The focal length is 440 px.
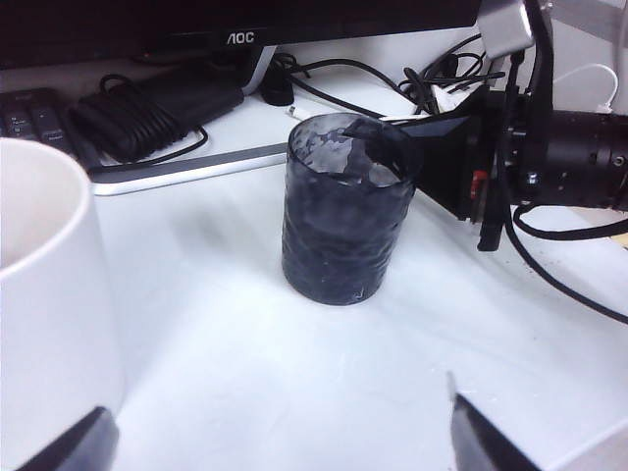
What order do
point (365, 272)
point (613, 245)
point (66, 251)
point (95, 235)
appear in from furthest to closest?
point (613, 245) → point (365, 272) → point (95, 235) → point (66, 251)

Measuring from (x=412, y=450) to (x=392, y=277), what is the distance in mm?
119

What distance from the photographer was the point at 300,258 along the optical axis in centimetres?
27.0

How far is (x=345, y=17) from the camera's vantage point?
0.399m

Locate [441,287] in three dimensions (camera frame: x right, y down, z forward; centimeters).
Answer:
(8.3, 3.5, 31.2)

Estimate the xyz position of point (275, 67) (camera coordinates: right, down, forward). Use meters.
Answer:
(-0.051, -0.185, 0.486)

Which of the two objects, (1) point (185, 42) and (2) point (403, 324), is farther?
(1) point (185, 42)

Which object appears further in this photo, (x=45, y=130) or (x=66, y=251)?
(x=45, y=130)

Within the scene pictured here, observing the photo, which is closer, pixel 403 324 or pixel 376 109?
pixel 403 324

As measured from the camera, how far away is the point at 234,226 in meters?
0.333

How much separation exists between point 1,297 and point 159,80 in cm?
33.8

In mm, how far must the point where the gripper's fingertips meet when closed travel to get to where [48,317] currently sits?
94

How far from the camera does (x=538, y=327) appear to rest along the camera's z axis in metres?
0.296

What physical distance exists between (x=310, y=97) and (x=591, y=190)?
0.331 m

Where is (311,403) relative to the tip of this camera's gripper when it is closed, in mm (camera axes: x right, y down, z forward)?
(4, 50, 141)

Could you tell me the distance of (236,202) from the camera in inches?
13.91

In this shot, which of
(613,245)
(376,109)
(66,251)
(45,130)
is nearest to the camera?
(66,251)

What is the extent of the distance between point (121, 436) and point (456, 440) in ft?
0.593

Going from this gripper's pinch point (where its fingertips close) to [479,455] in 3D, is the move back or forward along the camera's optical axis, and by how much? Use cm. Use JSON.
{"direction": "back", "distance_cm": 1.8}

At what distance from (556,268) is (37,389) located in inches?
13.27

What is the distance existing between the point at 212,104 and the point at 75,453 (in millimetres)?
386

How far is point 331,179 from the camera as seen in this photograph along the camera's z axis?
0.226 m

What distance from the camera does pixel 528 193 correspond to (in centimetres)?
26.3

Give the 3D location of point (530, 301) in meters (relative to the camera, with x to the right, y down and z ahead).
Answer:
(0.145, 0.045, 0.313)

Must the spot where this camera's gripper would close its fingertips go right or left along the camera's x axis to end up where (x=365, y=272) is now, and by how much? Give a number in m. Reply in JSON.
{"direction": "right", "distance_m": 0.036}

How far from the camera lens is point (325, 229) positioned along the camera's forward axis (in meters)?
0.246

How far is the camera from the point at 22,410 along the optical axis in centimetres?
15.3
